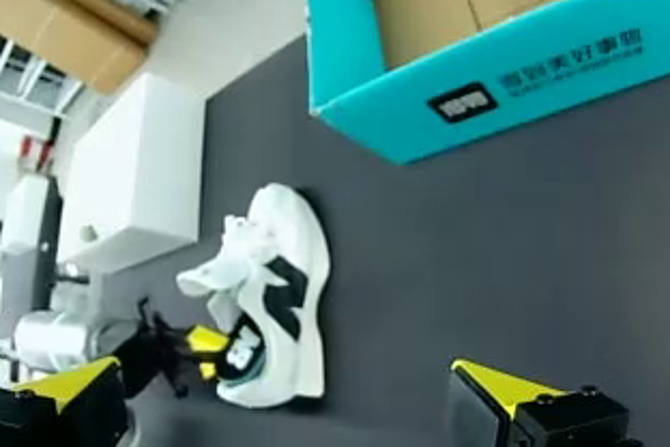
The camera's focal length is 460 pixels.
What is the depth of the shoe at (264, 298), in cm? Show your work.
True size ≈ 23.5 cm
Opposite edges: (235, 218), (301, 395)
Size in pixels = √((301 - 235)² + (395 - 218)²) = 189 px
Depth = focal length × true size / size in pixels = 460 × 23.5 / 189 = 57.2 cm
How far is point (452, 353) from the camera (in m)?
0.422
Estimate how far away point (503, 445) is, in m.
0.078
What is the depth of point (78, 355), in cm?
53.6
